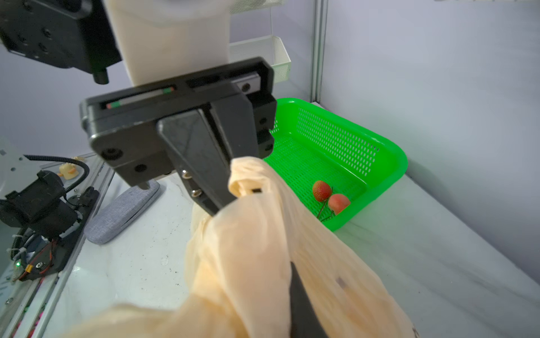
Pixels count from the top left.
Camera distance of the green basket near (336, 137)?
17.9 inches
distance camera the twisted handle near (256, 175)
3.2 inches
Distance, the green basket near (336, 137) to the twisted handle near (256, 175)?
16.3 inches
How far do you reckon the surface at (295, 142) is from the surface at (336, 44)?
12.4 inches
The surface at (301, 88) further away than the surface at (219, 139)? True or false?
True
Depth-wise, which is further back, the surface at (133, 55) or the surface at (412, 144)?
The surface at (412, 144)
Given the surface at (295, 142) and the surface at (249, 114), return the one farther from the camera.
The surface at (295, 142)
how about the surface at (336, 44), is it farther than 11 inches from the camera
True or false?
True
